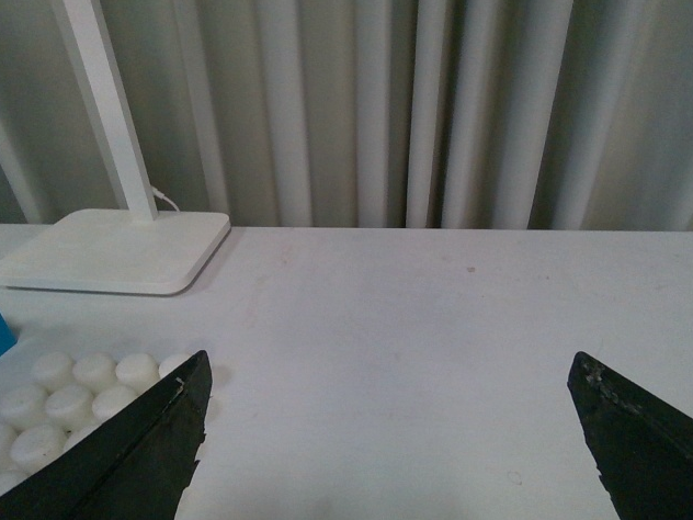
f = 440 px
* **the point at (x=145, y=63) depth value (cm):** 53.0
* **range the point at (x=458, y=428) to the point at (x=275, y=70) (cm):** 42.0
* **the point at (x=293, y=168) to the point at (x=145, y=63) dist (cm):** 21.8
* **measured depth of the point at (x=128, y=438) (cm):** 7.1
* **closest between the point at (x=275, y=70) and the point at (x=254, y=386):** point at (x=254, y=386)
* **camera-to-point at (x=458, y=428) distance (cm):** 29.2
